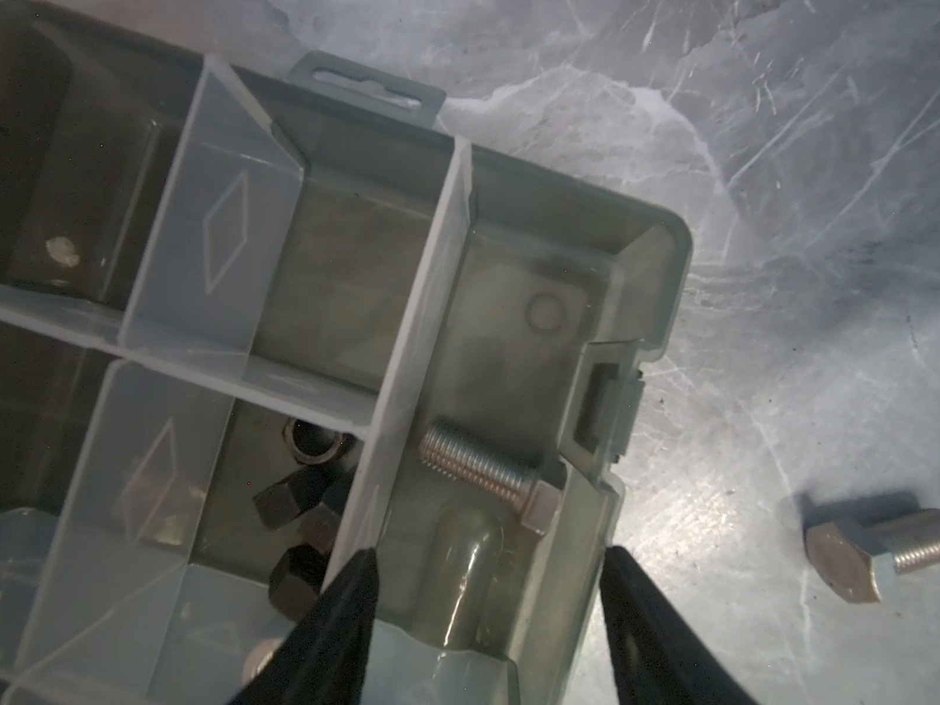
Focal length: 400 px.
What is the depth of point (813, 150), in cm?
15.9
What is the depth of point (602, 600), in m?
0.098
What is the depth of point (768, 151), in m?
0.158
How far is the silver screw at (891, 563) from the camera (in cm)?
13.5
